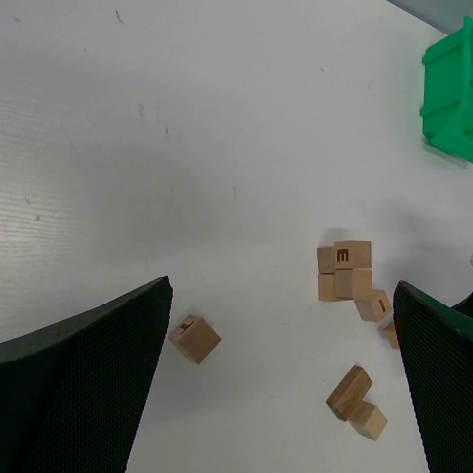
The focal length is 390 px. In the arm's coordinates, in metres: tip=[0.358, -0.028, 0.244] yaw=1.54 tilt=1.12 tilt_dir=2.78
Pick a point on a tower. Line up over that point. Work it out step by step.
Tower: pixel (345, 270)
Where the gripper would land: (140, 287)
Gap right in the picture ≈ 0.198 m
Gap up in the picture ≈ 0.021 m
Picture right, in the arm's axes = (cos(yaw), sin(yaw)) = (cos(1.54), sin(1.54)) = (0.031, 1.000)
Picture up, in the arm's axes = (-sin(yaw), cos(yaw)) = (-1.000, 0.031)
Move = gap right × picture right + gap up × picture up = 0.198 × (0.031, 1.000) + 0.021 × (-1.000, 0.031) = (-0.015, 0.199) m
Target = tip + move = (0.358, -0.028) + (-0.015, 0.199) = (0.343, 0.171) m
Length of the move = √((-0.015)² + 0.199²) = 0.200 m
Lined up before moving (within 0.02 m)? 0.200 ≥ 0.02, so no
